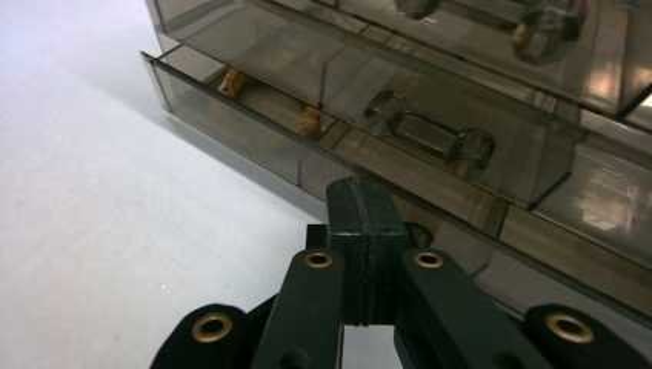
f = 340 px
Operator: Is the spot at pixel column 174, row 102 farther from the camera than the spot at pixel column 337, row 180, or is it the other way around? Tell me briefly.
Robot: I'd go with the spot at pixel column 174, row 102.
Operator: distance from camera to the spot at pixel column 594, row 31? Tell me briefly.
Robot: I'd estimate 6cm.
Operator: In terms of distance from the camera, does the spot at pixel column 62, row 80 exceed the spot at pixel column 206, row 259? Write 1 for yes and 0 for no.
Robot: 1
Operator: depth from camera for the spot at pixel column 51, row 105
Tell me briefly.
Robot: I'd say 16cm.
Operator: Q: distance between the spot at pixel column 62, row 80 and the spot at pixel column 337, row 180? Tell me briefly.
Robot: 16cm
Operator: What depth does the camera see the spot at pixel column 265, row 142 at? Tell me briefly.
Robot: I'd estimate 12cm.
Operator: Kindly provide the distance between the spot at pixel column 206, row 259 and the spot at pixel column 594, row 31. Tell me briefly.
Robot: That's roughly 12cm.
